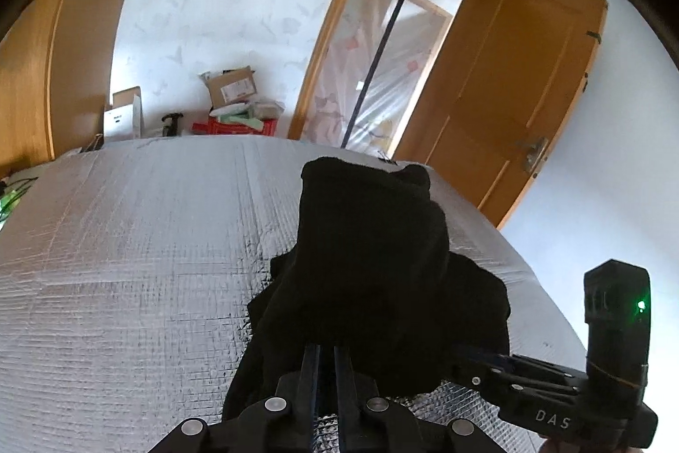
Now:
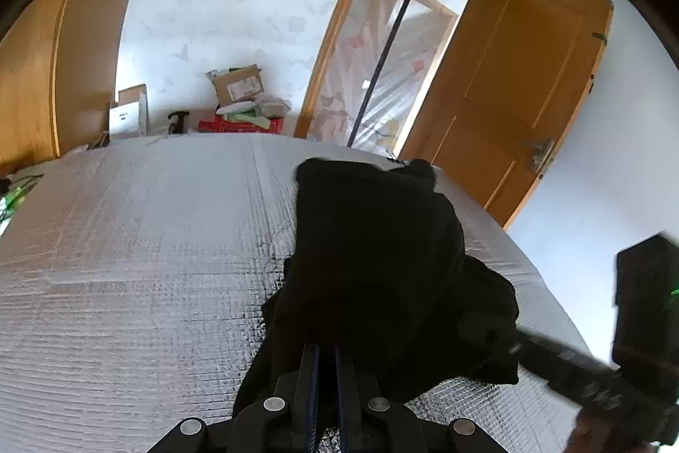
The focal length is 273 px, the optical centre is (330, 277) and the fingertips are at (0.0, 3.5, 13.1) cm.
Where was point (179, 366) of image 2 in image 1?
[166, 366]
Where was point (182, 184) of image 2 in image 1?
[172, 186]
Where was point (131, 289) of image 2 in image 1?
[120, 289]
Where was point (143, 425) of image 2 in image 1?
[131, 423]
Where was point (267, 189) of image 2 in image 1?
[256, 191]
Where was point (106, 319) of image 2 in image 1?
[96, 319]
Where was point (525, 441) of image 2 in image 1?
[520, 439]
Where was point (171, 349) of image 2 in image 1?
[158, 348]
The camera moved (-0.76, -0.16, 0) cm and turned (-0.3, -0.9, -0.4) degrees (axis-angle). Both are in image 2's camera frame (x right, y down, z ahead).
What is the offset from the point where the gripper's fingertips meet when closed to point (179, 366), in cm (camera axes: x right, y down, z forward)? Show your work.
Match in image 1: (166, 366)
Lens distortion: too large to triangulate
Estimated depth ~ 14.7 cm
Right of the camera ~ -9.6 cm
Down from the camera ~ 5.7 cm
Offset = (right, down, depth) - fingertips = (-9.6, 5.7, 14.7) - (0.0, 3.5, 13.1) = (-9.6, 2.2, 1.6) cm
Would the fingertips close on that exact spot? no
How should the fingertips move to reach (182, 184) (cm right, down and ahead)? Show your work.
Match in image 1: (172, 186)
Lens distortion: too large to triangulate
Estimated depth ~ 27.0 cm
Right of the camera ~ -17.1 cm
Down from the camera ~ -10.7 cm
Offset = (right, down, depth) - fingertips = (-17.1, -10.7, 27.0) - (0.0, 3.5, 13.1) = (-17.1, -14.2, 13.9) cm
Would the fingertips close on that exact spot? no
